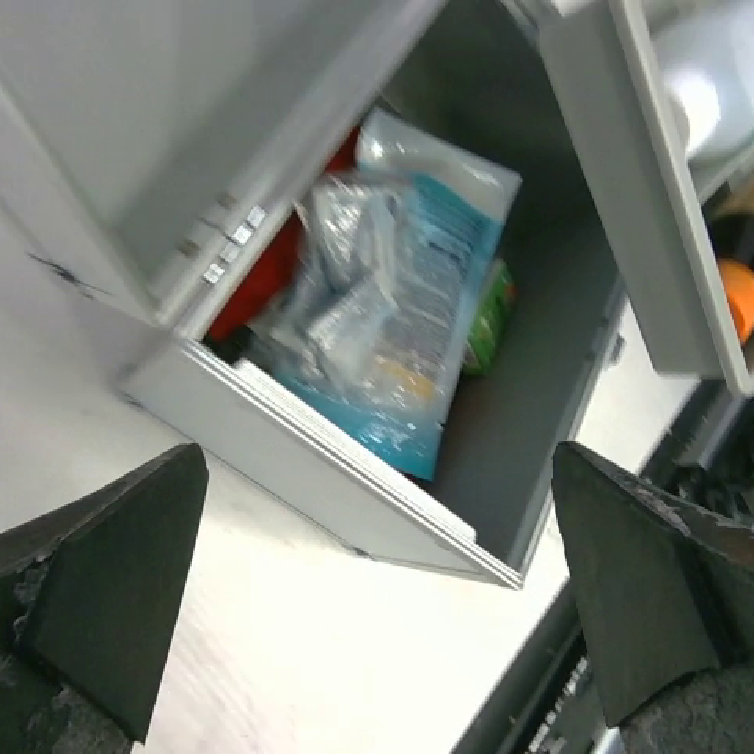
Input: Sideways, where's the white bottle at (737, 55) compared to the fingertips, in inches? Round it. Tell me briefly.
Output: Approximately 5 inches right.
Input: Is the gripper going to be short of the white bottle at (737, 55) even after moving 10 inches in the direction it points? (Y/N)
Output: N
